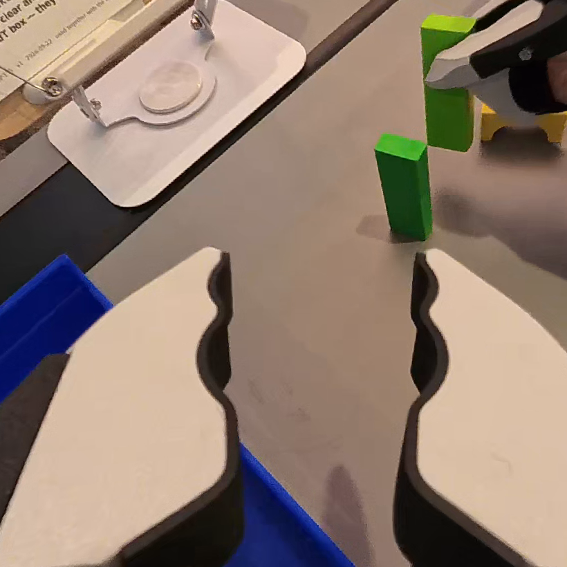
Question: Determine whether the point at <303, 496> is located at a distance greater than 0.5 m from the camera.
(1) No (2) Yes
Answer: 1

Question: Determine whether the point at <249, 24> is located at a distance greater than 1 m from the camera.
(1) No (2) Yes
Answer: 1

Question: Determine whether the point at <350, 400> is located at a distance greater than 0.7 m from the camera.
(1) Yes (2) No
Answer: 2

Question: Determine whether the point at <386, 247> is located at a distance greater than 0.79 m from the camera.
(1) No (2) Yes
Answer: 1

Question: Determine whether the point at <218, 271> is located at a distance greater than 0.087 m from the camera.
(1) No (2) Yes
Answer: 2

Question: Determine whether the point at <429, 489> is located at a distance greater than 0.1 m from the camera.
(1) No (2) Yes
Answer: 1

